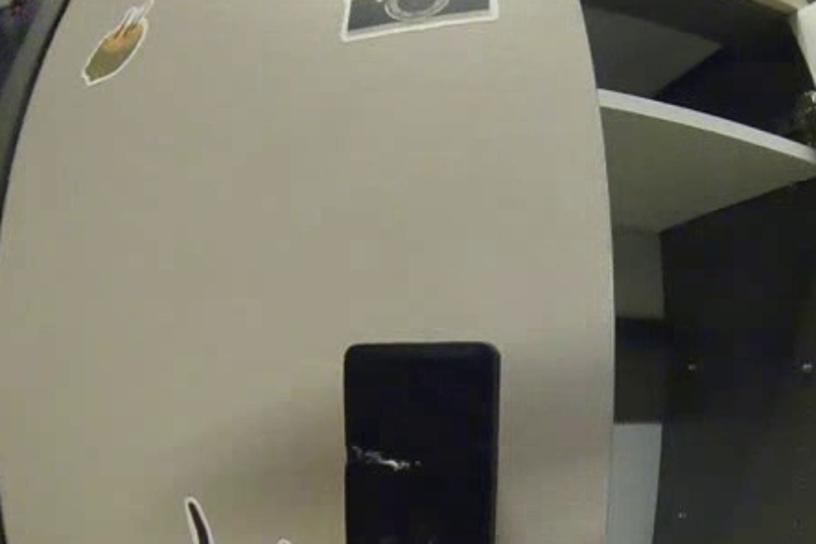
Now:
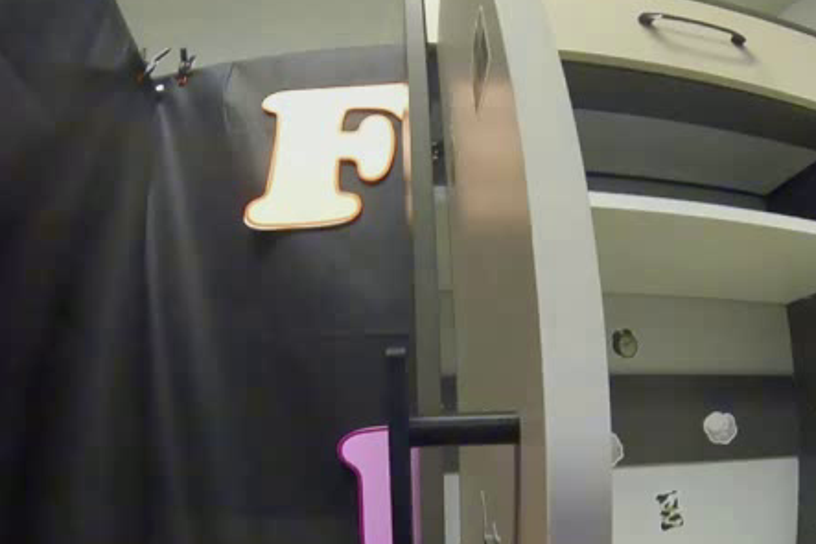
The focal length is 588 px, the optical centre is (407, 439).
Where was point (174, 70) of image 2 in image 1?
[8, 1]
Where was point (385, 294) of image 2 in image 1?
hidden
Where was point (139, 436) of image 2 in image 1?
out of view
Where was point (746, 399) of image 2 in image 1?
hidden
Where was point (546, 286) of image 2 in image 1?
moved
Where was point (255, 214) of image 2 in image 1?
hidden
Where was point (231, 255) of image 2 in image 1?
hidden
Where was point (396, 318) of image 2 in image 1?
hidden
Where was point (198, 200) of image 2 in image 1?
out of view
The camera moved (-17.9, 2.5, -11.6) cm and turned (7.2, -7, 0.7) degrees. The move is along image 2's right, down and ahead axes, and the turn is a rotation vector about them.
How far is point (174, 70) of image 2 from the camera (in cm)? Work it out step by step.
Match in image 1: (8, 1)
Lens distortion: too large to triangulate
Depth by eye ~ 81.8 cm
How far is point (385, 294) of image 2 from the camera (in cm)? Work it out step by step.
Match in image 1: hidden, so can't triangulate
Depth by eye ~ 80.5 cm
